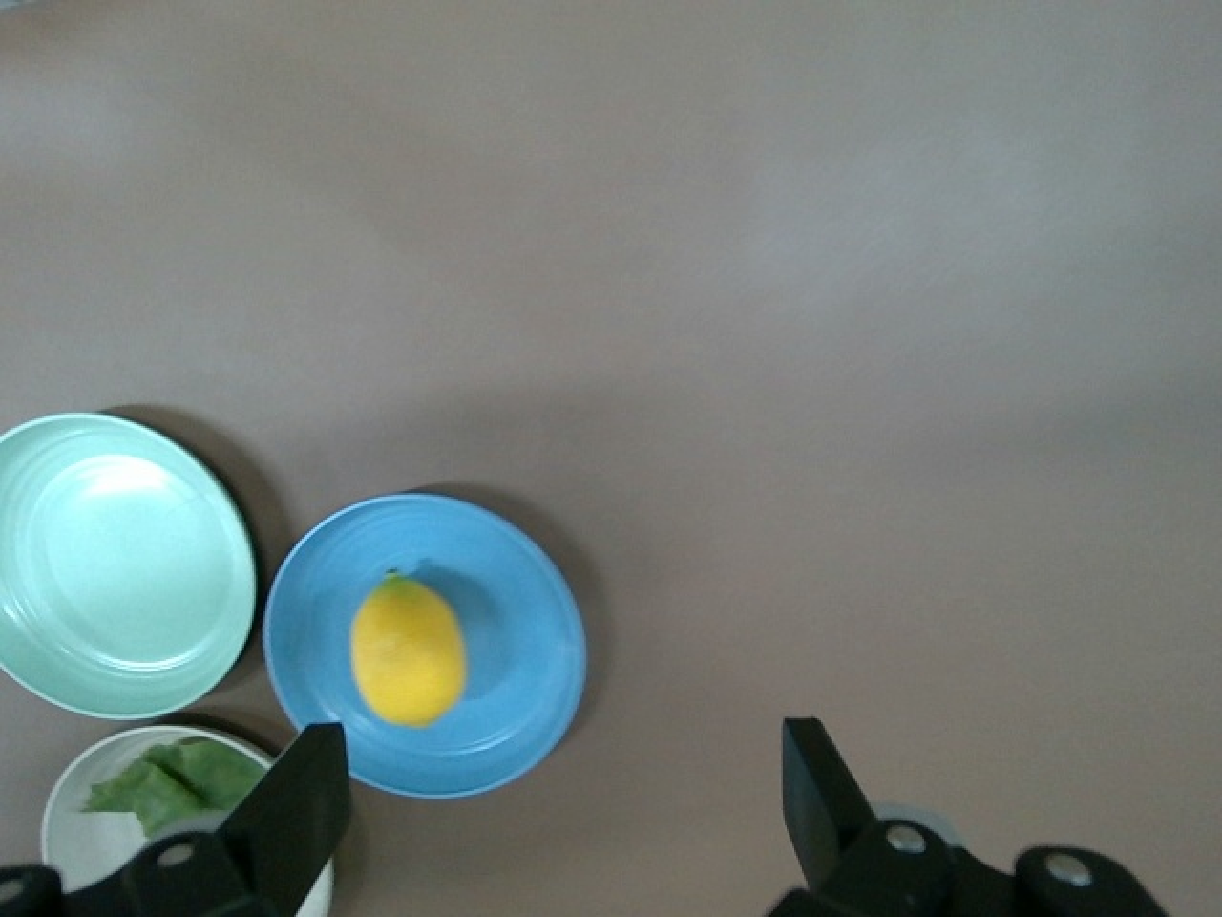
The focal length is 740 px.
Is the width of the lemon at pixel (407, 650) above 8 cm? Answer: no
